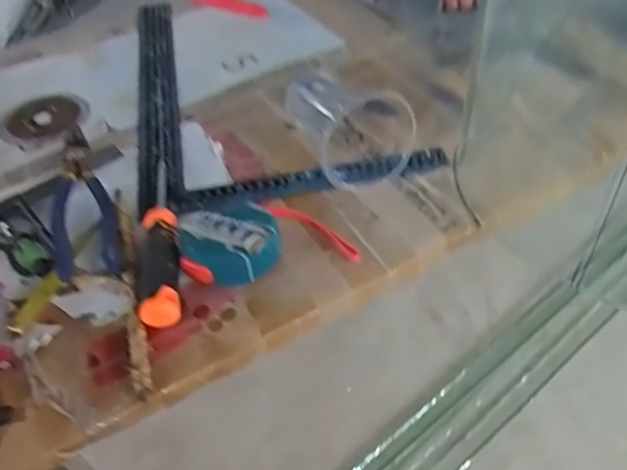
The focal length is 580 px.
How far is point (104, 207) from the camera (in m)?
0.493
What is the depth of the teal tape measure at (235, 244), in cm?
46.4
